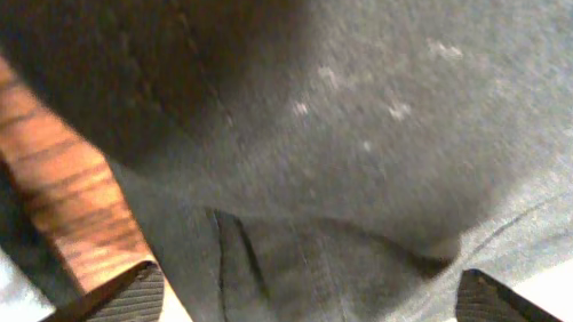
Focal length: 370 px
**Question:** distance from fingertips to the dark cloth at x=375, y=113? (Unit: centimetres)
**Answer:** 4.7 centimeters.

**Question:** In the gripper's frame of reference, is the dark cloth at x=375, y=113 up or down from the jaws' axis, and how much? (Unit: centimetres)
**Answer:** Up by 3.7 centimeters.

